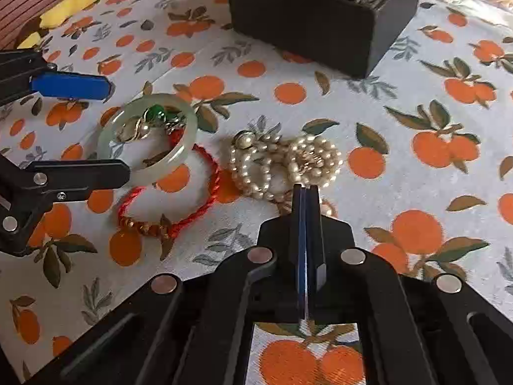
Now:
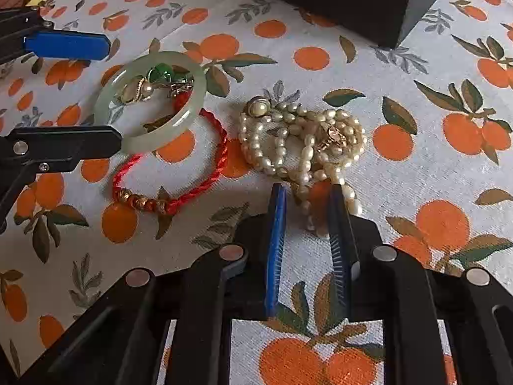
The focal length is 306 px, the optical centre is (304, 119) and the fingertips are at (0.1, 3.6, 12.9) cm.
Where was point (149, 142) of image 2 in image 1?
[149, 175]
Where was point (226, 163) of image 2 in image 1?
[219, 190]
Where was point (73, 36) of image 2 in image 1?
[75, 77]
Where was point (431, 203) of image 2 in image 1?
[404, 213]
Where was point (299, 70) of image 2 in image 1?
[280, 105]
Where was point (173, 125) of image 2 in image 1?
[170, 159]
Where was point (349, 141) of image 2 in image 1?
[327, 164]
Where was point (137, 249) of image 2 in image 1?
[144, 270]
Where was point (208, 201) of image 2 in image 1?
[205, 225]
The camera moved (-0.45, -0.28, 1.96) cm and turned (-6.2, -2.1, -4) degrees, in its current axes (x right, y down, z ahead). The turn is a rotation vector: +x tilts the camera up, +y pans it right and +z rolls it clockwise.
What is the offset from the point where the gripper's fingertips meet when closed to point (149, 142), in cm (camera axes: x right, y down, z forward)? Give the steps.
In image 1: (149, 175)
Lens distortion: too large to triangulate
Estimated depth ≈ 13.8 cm
Right of the camera ≈ -7.8 cm
Down from the camera ≈ 1.1 cm
From the fingertips = (right, down, depth) - fingertips = (-7.8, 1.1, 13.8) - (0.1, 3.6, 12.9) = (-7.9, -2.5, 0.9) cm
Between the fingers? no
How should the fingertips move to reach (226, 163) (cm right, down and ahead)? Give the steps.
In image 1: (219, 190)
Lens distortion: too large to triangulate
Estimated depth ≈ 14.1 cm
Right of the camera = (x - centre x) · depth / focal length = (226 - 304) · 14.1 / 306 = -3.6 cm
Down from the camera = (y - centre y) · depth / focal length = (163 - 119) · 14.1 / 306 = 2.0 cm
From the fingertips = (right, down, depth) - fingertips = (-3.6, 2.0, 14.1) - (0.1, 3.6, 12.9) = (-3.7, -1.6, 1.2) cm
Between the fingers? no
